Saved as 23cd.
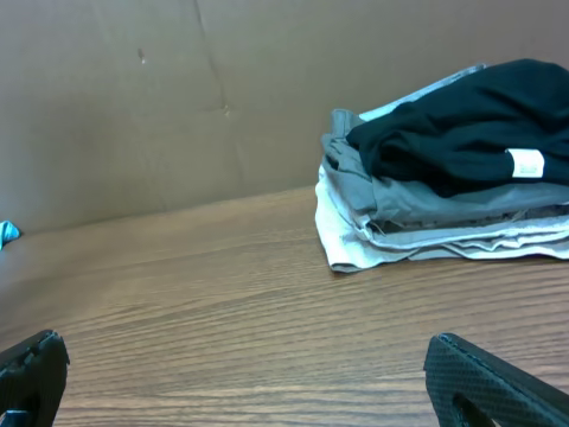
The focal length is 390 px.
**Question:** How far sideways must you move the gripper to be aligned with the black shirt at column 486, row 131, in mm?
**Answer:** right: 241

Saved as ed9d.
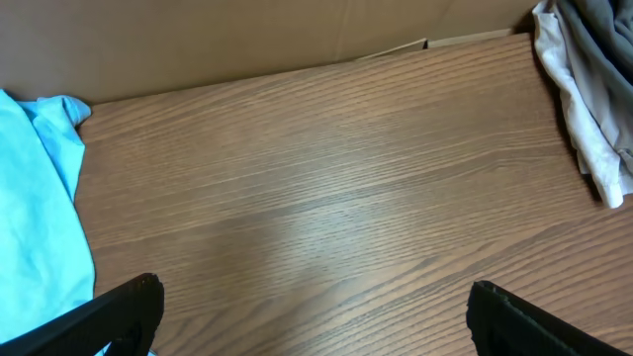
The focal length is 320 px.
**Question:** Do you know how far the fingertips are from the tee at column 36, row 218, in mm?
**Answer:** 358

